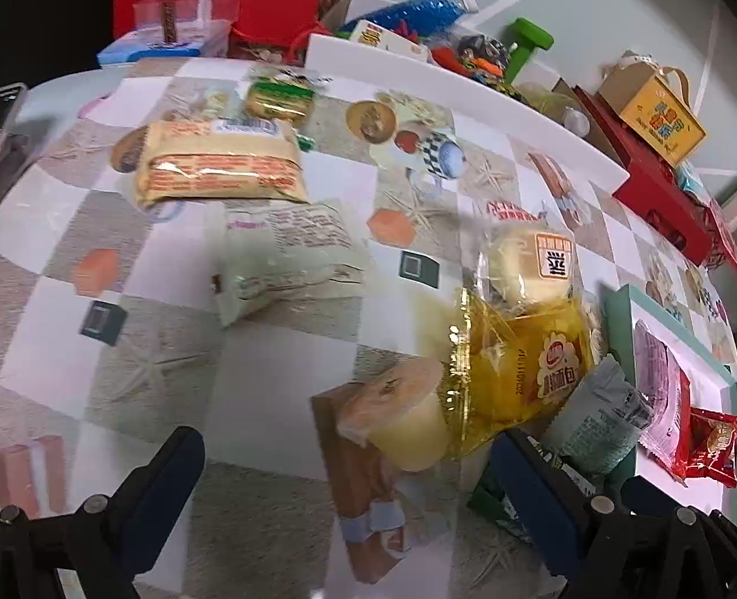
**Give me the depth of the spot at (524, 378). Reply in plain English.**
Its depth is about 14.2cm.

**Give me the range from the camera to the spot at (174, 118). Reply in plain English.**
The depth is 21.1cm.

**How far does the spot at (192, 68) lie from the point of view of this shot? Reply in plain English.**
The camera is 23.2cm from the spot at (192, 68).

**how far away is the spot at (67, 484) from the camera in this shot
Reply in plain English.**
It's roughly 9.7cm from the lens.

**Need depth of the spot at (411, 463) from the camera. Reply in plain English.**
Depth: 13.2cm.

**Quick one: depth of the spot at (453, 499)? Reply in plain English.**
Roughly 14.8cm.

